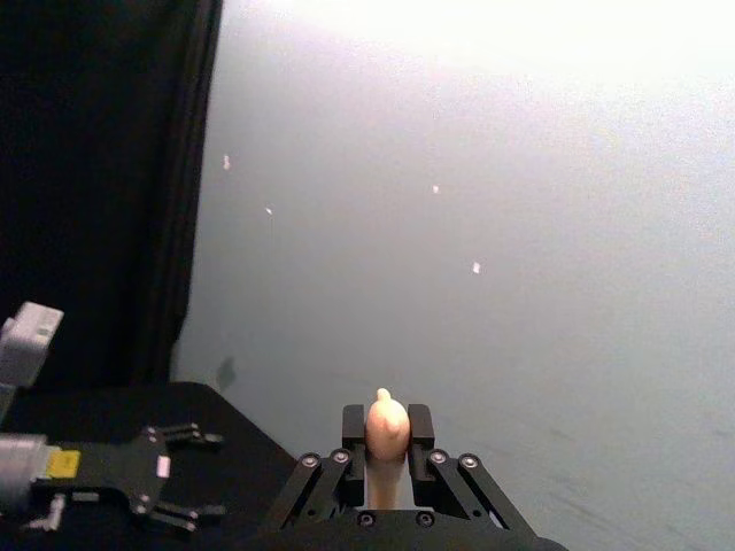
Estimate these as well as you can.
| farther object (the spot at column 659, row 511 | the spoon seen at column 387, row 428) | the spot at column 659, row 511 |
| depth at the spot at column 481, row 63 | 52.3cm |
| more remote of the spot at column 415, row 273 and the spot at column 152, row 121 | the spot at column 152, row 121 |
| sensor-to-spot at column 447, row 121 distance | 55.4cm |
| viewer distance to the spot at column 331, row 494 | 13.0cm |
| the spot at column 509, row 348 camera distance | 48.5cm |
